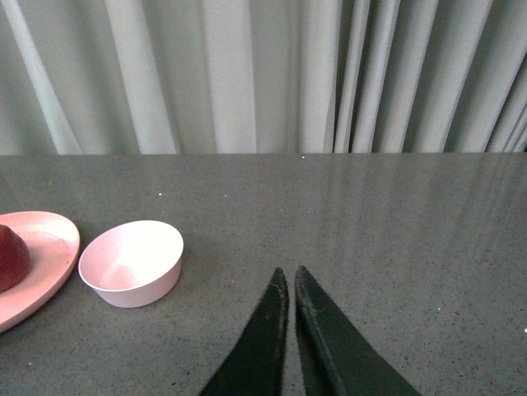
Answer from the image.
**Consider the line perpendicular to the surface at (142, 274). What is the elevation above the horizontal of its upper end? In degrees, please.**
86 degrees.

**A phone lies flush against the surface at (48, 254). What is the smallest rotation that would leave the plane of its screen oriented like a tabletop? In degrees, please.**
0 degrees.

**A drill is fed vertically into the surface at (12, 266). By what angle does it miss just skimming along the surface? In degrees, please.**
7 degrees.

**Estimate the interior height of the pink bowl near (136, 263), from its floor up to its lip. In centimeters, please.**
3.8 centimeters.

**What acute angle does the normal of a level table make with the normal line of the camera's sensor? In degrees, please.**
58 degrees.

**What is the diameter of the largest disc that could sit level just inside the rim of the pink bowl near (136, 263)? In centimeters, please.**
11.5 centimeters.

